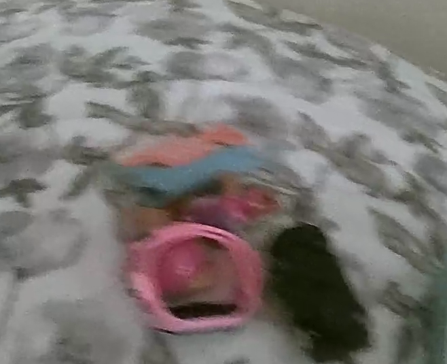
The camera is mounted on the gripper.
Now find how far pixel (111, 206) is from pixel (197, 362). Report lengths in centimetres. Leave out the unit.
10.8
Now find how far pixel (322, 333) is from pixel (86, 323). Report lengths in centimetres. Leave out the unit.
11.9
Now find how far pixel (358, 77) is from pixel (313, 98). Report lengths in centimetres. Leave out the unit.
6.4
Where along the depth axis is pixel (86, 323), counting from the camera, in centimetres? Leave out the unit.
19.8
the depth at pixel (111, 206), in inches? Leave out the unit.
9.7
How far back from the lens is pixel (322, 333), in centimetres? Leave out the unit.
18.0
